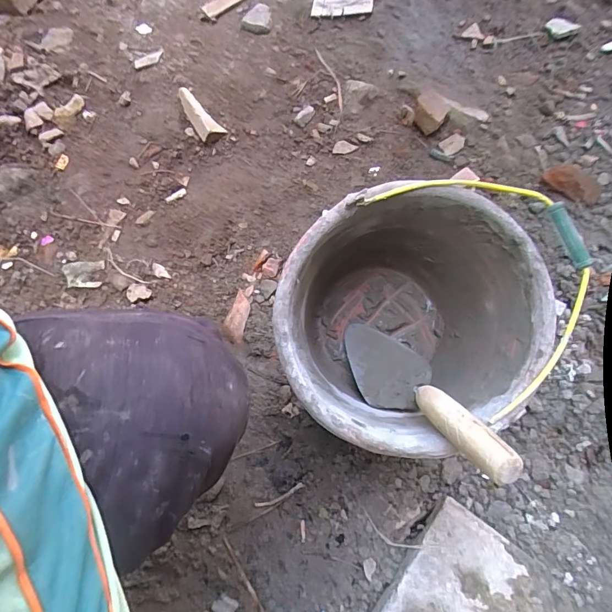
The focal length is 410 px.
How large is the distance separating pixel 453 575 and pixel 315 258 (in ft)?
1.271

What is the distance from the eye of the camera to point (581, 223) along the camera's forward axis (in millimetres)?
669

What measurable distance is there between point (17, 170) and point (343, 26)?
713 millimetres

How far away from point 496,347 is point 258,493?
1.183 feet

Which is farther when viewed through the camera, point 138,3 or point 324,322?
point 138,3

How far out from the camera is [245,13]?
36.08 inches

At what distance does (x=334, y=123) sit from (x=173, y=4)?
0.519 metres

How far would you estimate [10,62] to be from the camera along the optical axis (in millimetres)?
871

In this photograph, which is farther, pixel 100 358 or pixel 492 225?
pixel 492 225

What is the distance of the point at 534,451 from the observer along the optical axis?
56.0 cm

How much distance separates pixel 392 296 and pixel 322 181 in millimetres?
270

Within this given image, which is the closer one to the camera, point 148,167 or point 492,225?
point 492,225

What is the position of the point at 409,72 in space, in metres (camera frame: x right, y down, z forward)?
(0.208, -0.470, 0.832)

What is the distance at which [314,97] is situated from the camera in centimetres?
80.1

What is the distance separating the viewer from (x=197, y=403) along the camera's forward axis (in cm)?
25.6

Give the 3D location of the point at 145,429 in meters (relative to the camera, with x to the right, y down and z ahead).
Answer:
(-0.096, 0.073, 0.245)

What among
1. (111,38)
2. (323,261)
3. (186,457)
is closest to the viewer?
(186,457)

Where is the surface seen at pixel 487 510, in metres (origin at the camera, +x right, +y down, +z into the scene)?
(0.226, 0.254, 0.513)

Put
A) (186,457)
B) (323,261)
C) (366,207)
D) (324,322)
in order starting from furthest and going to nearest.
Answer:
(324,322), (323,261), (366,207), (186,457)

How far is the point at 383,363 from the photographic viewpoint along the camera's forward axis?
0.548m

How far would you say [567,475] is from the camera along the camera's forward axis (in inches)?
20.95

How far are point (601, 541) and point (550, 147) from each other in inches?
24.49

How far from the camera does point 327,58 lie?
0.870 m
